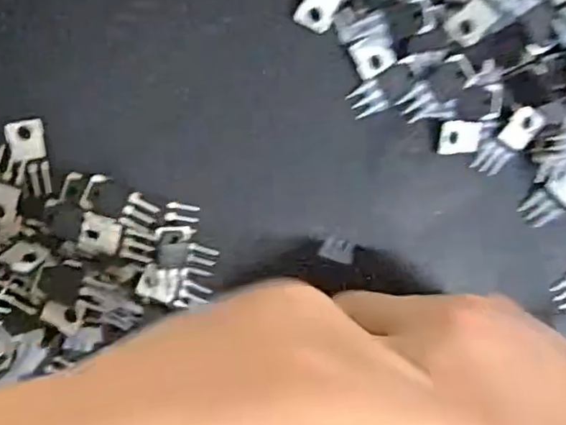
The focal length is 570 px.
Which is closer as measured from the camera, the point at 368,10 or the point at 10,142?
the point at 10,142

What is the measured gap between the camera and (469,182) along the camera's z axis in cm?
30.1

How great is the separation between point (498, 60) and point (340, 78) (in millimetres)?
71

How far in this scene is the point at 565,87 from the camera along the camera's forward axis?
0.281 metres

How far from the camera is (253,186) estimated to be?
283 mm

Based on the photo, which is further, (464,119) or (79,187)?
(464,119)

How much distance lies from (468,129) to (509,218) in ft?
0.169

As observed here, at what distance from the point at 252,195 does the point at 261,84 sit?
2.10 inches

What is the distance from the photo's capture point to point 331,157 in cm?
28.7

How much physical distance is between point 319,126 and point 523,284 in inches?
5.20

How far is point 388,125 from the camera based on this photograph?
28.7 cm

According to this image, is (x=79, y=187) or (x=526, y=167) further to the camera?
(x=526, y=167)

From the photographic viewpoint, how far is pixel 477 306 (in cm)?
22.3

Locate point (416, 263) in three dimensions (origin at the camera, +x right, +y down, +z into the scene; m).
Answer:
(0.063, 0.026, 0.298)

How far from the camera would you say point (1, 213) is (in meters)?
0.240

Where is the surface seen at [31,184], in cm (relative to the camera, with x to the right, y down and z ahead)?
(-11.6, -1.3, 24.9)

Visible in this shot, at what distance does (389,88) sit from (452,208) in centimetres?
6.8

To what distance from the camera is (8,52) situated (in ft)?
0.820

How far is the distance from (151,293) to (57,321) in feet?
0.158

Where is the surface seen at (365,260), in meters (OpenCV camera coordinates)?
(0.038, 0.024, 0.290)

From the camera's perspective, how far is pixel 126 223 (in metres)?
0.256
